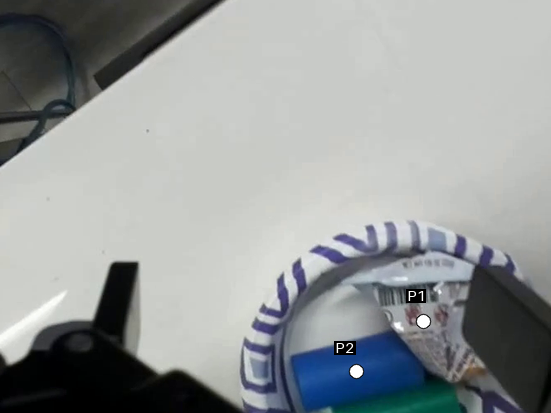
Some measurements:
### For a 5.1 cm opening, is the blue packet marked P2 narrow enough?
yes

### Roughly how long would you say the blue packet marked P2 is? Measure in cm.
6.0 cm

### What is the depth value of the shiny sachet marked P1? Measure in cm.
28.5 cm

